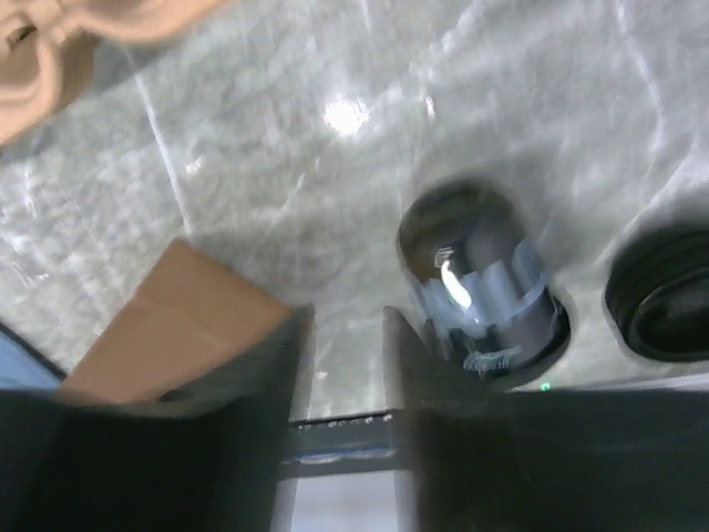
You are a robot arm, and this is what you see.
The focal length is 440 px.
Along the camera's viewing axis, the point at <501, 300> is 20 centimetres out.
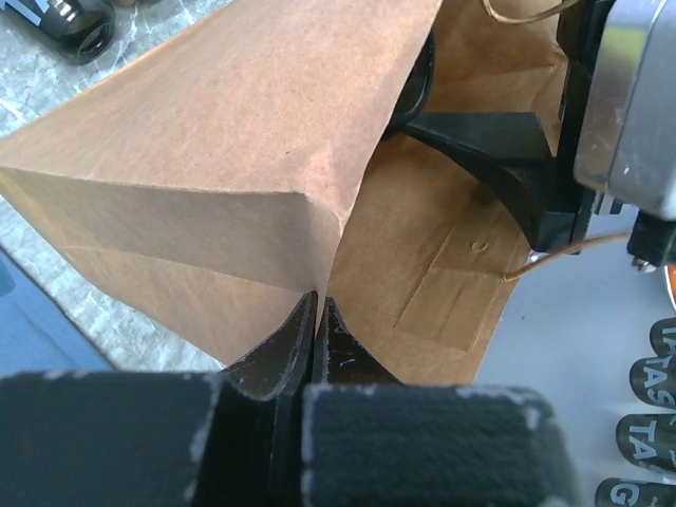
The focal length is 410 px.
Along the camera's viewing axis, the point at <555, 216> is 15 centimetres out.
